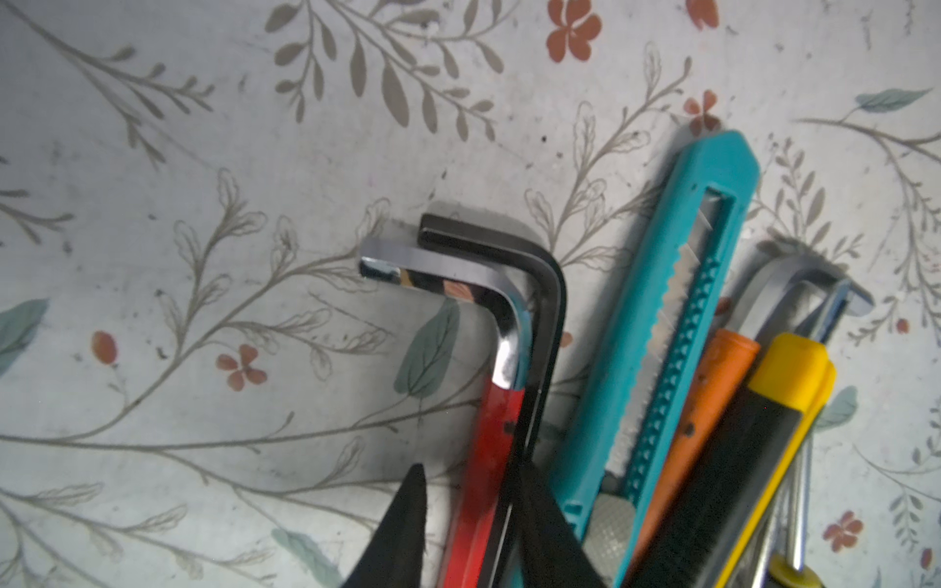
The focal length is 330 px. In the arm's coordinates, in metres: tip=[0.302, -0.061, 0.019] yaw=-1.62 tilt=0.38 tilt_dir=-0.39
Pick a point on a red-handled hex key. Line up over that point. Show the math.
Red-handled hex key: at (489, 458)
Going straight down, the gripper lands at: (467, 482)
Offset right in the image ≈ 0.006 m
Offset up in the image ≈ 0.007 m
Image right, in the arm's axes = (cos(yaw), sin(yaw)) = (cos(-1.62), sin(-1.62)) = (-0.049, -0.999)
Image up, in the arm's axes = (-sin(yaw), cos(yaw)) = (0.999, -0.049)
Move = offset right × image right + offset up × image up = 0.006 × (-0.049, -0.999) + 0.007 × (0.999, -0.049) = (0.007, -0.006) m
Target = tip + move = (0.302, -0.061) + (0.007, -0.006) = (0.309, -0.067) m
Distance to move = √(0.007² + (-0.006)²) = 0.009 m
Lined up already (within 0.02 m)? 0.009 < 0.02, so yes
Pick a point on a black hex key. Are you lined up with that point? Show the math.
Black hex key: at (553, 315)
Going straight down, the gripper lands at: (467, 482)
Offset right in the image ≈ 0.024 m
Offset up in the image ≈ 0.045 m
Image right, in the arm's axes = (cos(yaw), sin(yaw)) = (cos(-1.62), sin(-1.62)) = (-0.049, -0.999)
Image up, in the arm's axes = (-sin(yaw), cos(yaw)) = (0.999, -0.049)
Move = offset right × image right + offset up × image up = 0.024 × (-0.049, -0.999) + 0.045 × (0.999, -0.049) = (0.044, -0.026) m
Target = tip + move = (0.302, -0.061) + (0.044, -0.026) = (0.346, -0.087) m
Distance to move = √(0.044² + (-0.026)²) = 0.051 m
Lined up (within 0.02 m)? 0.051 ≥ 0.02, so no
